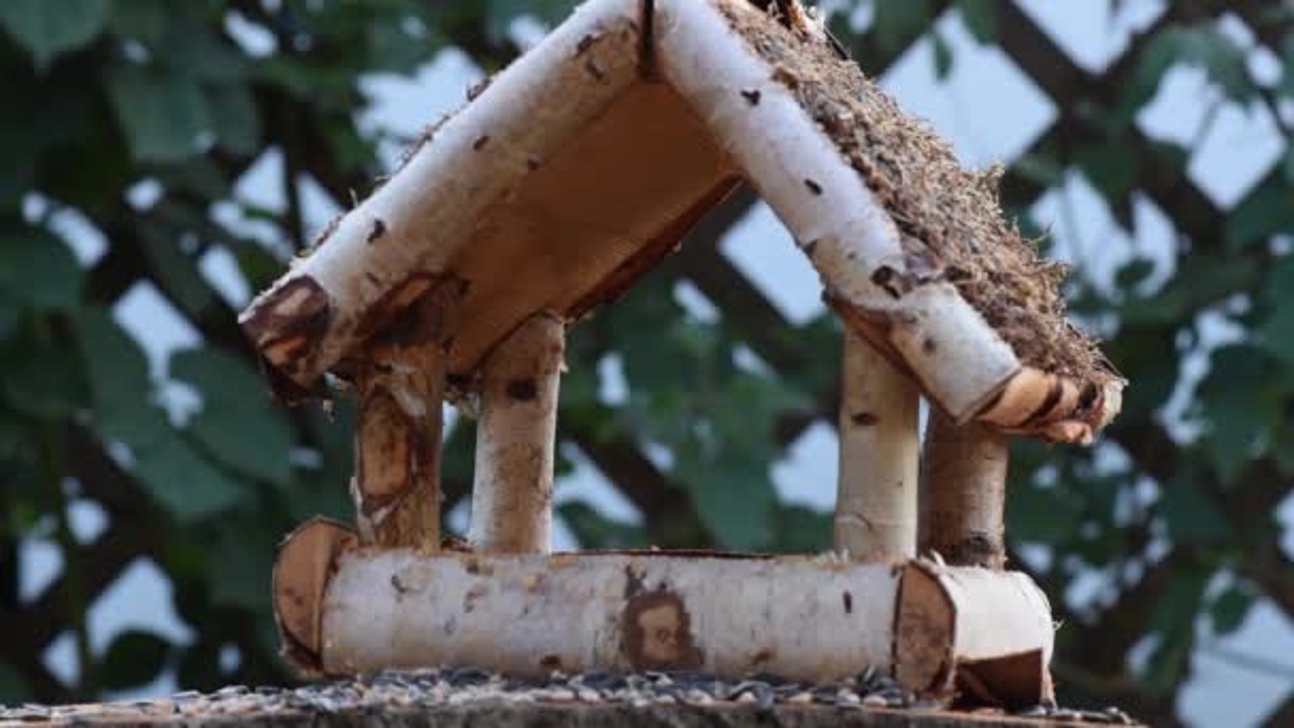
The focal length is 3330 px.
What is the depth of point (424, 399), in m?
0.972
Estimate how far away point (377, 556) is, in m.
0.945
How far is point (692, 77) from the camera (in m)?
0.922
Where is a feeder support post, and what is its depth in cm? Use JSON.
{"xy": [403, 426], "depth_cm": 96.7}
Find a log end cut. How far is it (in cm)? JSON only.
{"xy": [307, 588], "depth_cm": 94.3}
